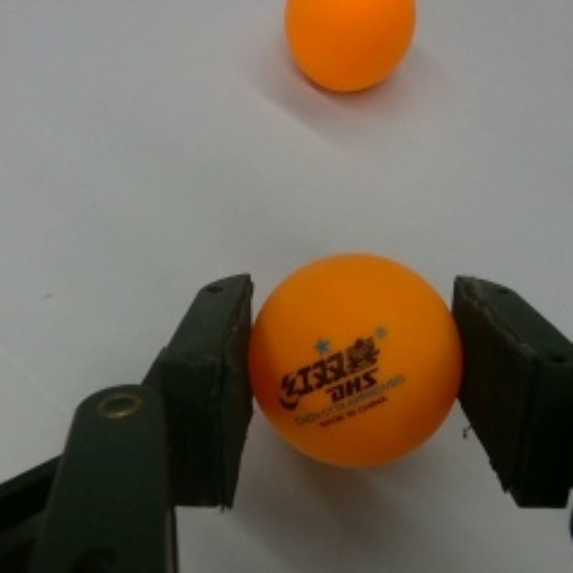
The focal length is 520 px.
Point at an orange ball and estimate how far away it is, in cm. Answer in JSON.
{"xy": [347, 34], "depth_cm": 14.5}
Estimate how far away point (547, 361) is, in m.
0.067
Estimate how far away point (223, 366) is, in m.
0.070
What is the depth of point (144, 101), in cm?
15.9
